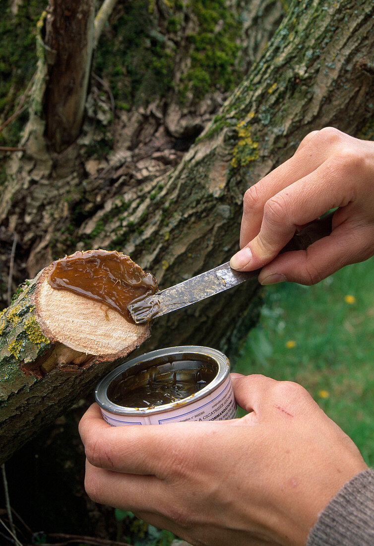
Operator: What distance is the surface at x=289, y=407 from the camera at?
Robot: Maybe 29.3 cm.
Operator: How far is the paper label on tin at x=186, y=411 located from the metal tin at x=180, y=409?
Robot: Roughly 0.5 cm.
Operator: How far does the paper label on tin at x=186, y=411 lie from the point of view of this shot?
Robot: Depth: 28.3 cm.
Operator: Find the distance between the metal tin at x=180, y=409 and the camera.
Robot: Somewhere near 28.1 cm.
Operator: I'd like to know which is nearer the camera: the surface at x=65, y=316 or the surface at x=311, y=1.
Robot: That's the surface at x=65, y=316.
